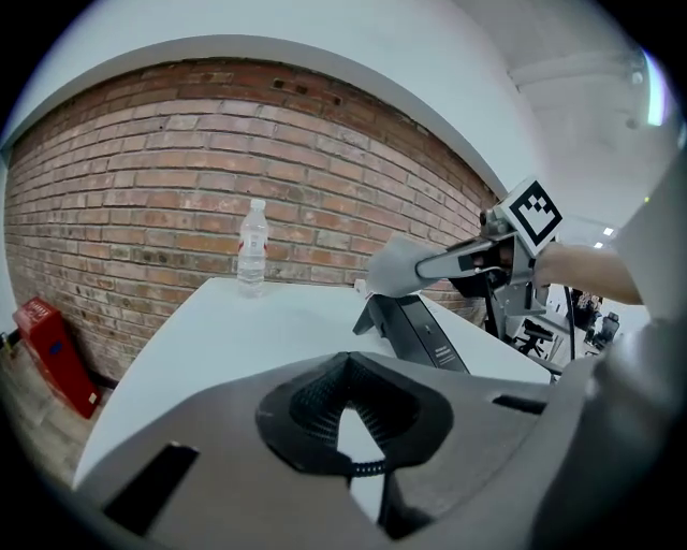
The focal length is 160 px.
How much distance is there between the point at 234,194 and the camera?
1.231 feet

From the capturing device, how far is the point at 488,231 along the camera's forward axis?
165 millimetres

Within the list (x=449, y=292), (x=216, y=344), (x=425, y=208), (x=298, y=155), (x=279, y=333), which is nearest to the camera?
(x=216, y=344)

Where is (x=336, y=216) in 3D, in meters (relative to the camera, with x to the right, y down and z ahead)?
(-0.028, -0.185, 0.502)

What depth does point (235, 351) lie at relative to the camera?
199 millimetres

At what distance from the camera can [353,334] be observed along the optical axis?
1.051ft

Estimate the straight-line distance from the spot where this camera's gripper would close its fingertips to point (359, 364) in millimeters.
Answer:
15

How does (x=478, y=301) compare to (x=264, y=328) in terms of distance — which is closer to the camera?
(x=264, y=328)

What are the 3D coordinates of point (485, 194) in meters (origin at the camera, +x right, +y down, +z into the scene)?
(0.883, -0.499, 0.770)

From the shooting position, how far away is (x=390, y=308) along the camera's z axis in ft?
0.828

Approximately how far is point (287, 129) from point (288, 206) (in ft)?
0.785

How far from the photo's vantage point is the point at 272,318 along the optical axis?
308 millimetres

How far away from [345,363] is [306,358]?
0.519 feet

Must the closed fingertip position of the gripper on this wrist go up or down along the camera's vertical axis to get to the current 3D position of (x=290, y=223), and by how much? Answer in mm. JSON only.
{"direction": "up", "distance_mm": 203}

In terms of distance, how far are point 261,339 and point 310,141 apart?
21.11 inches

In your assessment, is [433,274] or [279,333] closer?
[433,274]

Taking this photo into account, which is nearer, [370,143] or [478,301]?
[370,143]

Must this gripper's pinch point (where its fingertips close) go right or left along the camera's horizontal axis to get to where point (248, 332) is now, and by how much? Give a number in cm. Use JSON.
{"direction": "left", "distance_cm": 17.6}

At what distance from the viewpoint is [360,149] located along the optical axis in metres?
0.460

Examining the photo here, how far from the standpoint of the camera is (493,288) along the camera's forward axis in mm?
180

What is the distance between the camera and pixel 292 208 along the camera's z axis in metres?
0.447

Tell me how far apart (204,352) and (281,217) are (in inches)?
15.28

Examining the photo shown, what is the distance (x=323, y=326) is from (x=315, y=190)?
1.268 feet

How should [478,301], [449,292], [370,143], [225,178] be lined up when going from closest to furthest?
[225,178] < [370,143] < [449,292] < [478,301]

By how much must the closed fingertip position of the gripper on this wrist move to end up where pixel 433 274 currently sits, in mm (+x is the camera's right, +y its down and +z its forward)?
(109, -53, 91)

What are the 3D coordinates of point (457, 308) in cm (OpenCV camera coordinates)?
(76.8, 23.8, 96.6)

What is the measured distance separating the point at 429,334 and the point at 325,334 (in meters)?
0.188
